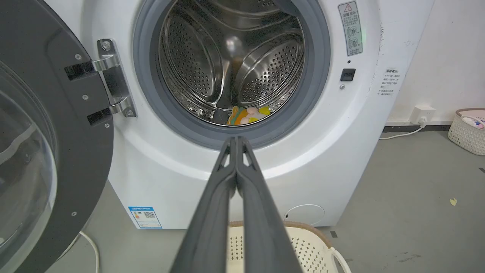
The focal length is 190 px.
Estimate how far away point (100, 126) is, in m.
0.304
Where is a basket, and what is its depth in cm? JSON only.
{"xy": [315, 252], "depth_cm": 42.9}
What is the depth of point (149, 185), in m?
0.456
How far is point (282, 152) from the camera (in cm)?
42.2
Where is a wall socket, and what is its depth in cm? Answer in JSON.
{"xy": [423, 110], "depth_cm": 92.0}
